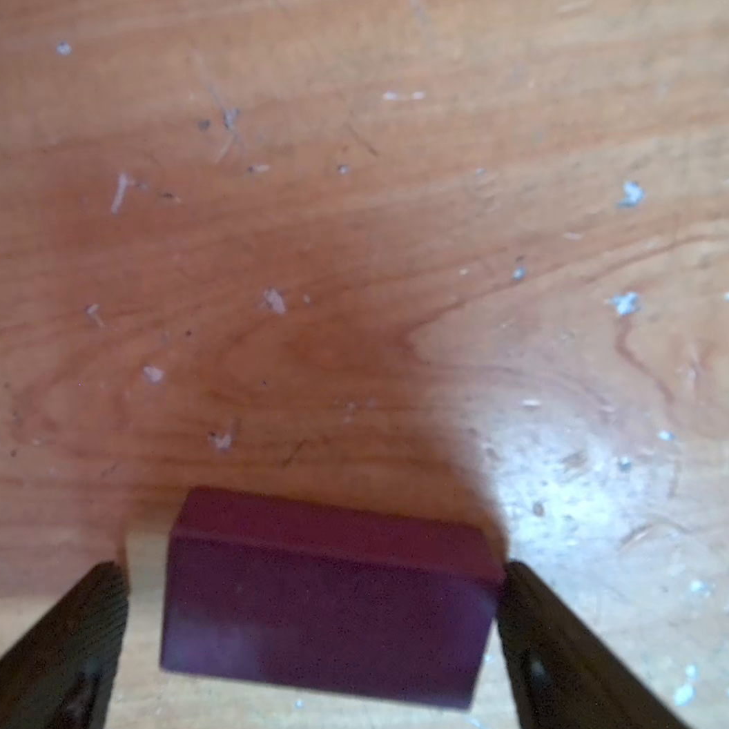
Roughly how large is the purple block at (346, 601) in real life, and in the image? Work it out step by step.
Real size ≈ 5.7 cm
Edge pixels: (167, 576), (490, 622)
Apparent size = sqrt((490 - 167)^2 + (622 - 576)^2) = 326 px
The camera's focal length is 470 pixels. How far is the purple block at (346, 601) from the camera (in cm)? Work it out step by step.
Depth = focal length * real size / apparent size = 470 * 5.7 / 326 = 8.2 cm
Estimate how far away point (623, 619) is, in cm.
9.8
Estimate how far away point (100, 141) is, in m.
0.080
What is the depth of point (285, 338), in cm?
8.7
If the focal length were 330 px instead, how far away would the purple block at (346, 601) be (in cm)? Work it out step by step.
Depth = focal length * real size / apparent size = 330 * 5.7 / 326 = 5.8 cm
